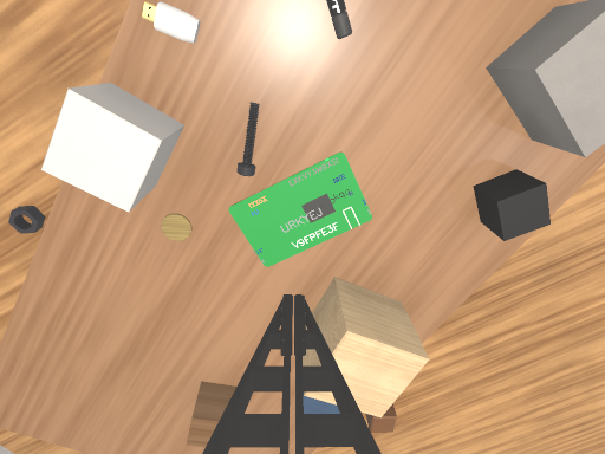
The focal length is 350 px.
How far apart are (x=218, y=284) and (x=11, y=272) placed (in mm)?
147

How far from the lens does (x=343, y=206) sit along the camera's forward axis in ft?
0.782

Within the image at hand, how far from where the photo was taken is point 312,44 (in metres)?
0.195

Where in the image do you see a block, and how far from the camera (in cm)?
(368, 345), 21.4 cm

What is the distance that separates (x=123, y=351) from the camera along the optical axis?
0.937 ft

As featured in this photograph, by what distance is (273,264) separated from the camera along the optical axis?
256 mm

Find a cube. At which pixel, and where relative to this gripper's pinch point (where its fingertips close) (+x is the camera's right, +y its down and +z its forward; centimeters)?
(110, 144), offset (-8.9, -7.7, -0.3)

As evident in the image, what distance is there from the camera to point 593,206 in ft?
0.824

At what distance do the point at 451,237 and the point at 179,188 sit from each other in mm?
195

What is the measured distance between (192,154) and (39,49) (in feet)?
0.314

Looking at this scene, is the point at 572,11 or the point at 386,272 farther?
the point at 386,272

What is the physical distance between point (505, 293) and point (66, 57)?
13.47 inches

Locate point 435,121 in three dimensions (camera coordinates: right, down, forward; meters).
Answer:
(0.083, -0.066, 0.217)

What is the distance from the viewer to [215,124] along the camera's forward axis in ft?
0.694

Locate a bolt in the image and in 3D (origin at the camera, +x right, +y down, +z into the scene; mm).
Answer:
(249, 143), at (-32, -50, 210)

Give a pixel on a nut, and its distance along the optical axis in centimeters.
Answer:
(23,224), 23.1 centimeters

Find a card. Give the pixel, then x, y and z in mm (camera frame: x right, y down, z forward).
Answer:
(303, 211), at (0, -11, 238)

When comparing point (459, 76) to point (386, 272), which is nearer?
point (459, 76)

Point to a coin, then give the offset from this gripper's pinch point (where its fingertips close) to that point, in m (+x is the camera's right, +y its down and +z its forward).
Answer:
(176, 227), offset (-0.082, -0.037, 0.065)

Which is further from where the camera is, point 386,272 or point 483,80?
point 386,272

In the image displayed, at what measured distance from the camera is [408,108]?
0.213 meters

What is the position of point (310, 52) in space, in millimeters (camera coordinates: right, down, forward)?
(4, -99, 197)

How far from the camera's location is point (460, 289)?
0.902 feet
